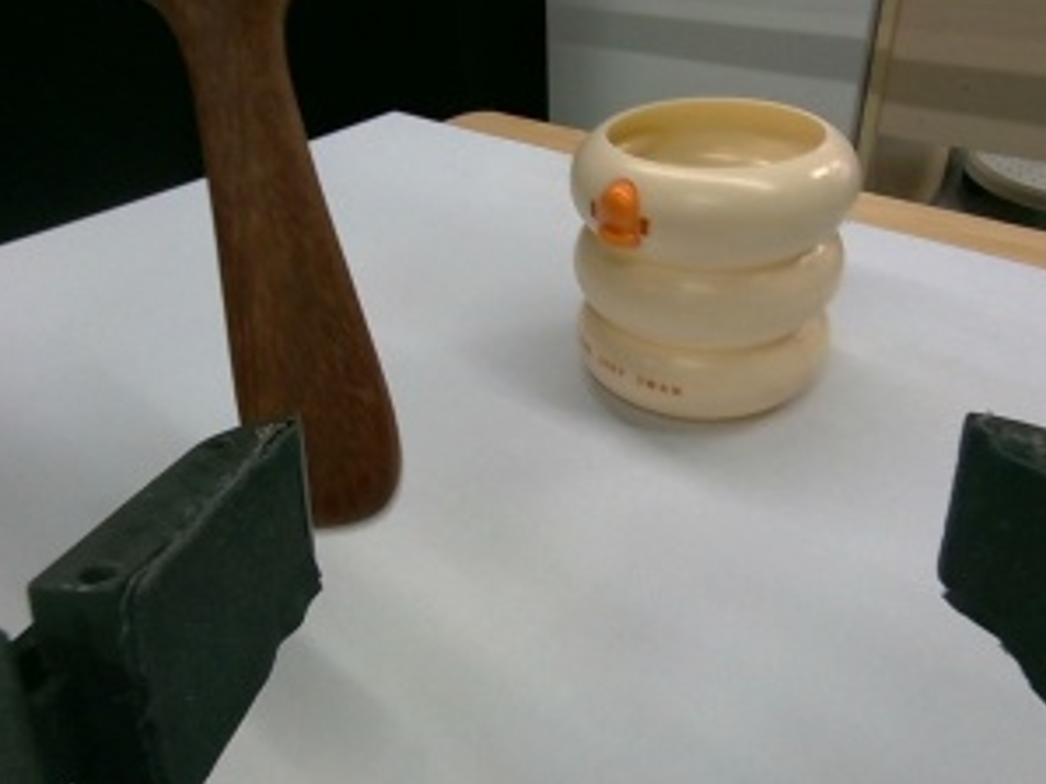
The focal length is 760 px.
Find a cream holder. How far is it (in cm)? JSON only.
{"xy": [715, 183], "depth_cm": 24.1}
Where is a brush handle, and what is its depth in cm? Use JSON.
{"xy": [309, 372], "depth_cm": 14.7}
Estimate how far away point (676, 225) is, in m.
0.24
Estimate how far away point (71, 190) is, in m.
0.90
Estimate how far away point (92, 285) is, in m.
0.42
